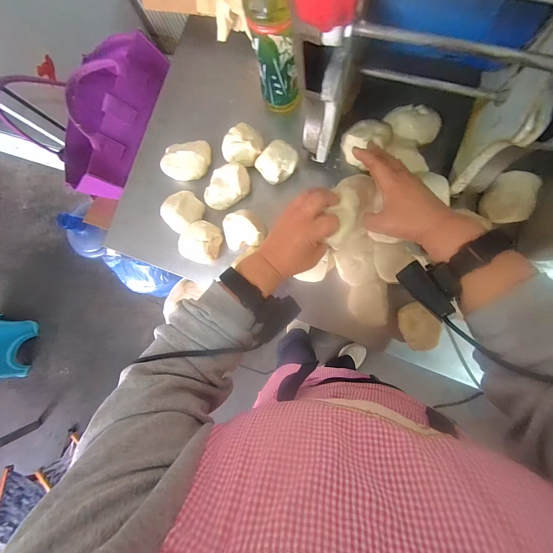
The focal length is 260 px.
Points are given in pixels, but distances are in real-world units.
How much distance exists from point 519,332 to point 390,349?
0.746 feet

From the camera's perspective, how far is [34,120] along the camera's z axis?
2.505 ft

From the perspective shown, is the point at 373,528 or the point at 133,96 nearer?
the point at 373,528

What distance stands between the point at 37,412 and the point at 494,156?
6.691 ft

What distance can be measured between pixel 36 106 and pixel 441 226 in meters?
1.081

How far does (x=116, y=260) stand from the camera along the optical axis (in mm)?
951

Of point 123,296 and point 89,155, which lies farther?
point 123,296

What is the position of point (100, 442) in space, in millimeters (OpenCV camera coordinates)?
(-143, 135, 210)

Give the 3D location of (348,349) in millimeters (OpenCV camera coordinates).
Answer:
(329, 337, 1190)

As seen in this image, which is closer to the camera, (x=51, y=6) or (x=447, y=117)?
(x=447, y=117)

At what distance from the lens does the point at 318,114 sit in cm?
37.6

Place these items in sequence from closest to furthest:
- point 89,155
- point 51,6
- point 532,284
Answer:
1. point 532,284
2. point 89,155
3. point 51,6

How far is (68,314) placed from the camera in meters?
1.455

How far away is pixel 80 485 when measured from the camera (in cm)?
17.4

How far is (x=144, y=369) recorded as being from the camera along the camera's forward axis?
10.36 inches

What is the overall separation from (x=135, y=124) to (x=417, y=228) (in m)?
0.617

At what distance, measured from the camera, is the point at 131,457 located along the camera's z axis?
0.626ft

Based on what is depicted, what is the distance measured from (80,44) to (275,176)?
0.957 metres

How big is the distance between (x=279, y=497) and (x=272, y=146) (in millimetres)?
442

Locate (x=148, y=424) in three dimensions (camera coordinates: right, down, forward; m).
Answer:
(-0.107, 0.124, 0.218)

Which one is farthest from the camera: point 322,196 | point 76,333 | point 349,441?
point 76,333

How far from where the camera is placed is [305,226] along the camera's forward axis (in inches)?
12.46

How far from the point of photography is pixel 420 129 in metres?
0.412
